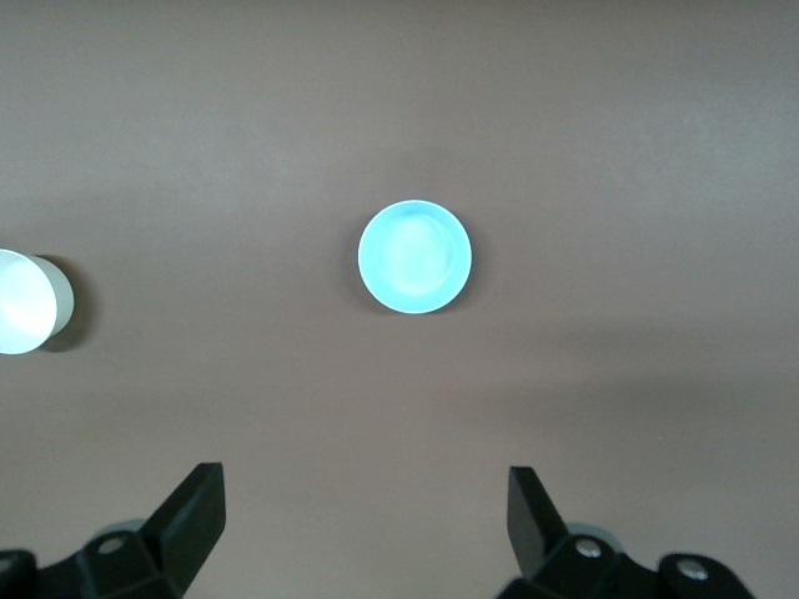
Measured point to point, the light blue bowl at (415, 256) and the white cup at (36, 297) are 44.0 centimetres apart.
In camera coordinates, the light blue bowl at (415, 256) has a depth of 55.1 centimetres.
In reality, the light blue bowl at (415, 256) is 12.4 centimetres wide.
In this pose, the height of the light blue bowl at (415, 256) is 2.3 centimetres.
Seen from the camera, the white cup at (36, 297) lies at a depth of 55.3 centimetres.
